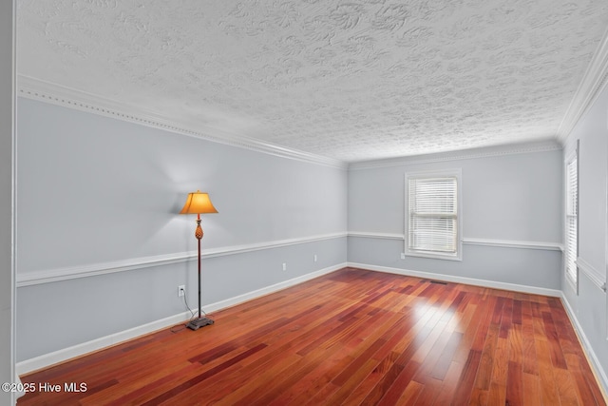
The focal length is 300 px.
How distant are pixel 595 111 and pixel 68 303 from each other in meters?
4.83

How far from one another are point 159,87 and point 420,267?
5.21 metres

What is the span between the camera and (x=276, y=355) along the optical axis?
2775mm

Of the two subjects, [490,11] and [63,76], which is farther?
[63,76]

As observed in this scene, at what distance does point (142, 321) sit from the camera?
3.18m

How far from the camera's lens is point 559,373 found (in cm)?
247

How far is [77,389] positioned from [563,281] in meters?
5.79

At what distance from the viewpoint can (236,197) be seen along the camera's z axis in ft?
13.8

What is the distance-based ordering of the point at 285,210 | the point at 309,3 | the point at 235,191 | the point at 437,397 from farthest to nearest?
the point at 285,210, the point at 235,191, the point at 437,397, the point at 309,3

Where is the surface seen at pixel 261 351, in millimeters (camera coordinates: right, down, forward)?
(-404, 1417, 2846)

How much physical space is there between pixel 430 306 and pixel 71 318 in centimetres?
409

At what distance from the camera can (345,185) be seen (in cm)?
668

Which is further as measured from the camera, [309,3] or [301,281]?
[301,281]

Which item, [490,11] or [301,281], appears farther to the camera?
[301,281]

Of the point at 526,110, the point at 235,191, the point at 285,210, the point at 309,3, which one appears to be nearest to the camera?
the point at 309,3

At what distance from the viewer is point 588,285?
271cm

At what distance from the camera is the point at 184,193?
357cm

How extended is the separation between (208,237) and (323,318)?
1774 mm

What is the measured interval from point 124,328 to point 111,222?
3.61ft

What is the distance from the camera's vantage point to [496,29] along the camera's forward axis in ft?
5.64

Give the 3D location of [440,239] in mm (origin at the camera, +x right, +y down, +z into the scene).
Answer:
(2555, 677, 5578)

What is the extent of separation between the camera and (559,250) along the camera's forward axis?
446cm

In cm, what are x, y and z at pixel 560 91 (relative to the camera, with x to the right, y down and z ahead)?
(226, -98, 262)
